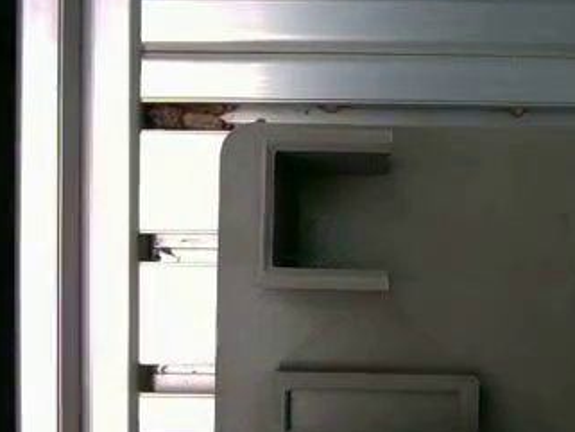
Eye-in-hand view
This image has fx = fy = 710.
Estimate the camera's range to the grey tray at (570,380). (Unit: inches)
7.9
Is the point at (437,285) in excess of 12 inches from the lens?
no
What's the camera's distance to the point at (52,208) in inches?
8.7
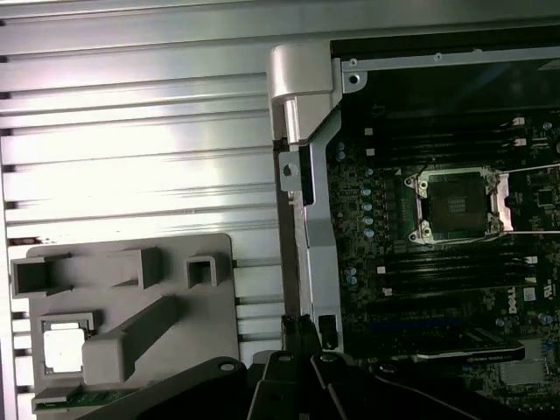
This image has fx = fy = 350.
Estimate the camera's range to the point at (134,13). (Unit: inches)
14.6
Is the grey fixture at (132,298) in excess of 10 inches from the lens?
yes
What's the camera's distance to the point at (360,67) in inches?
7.9
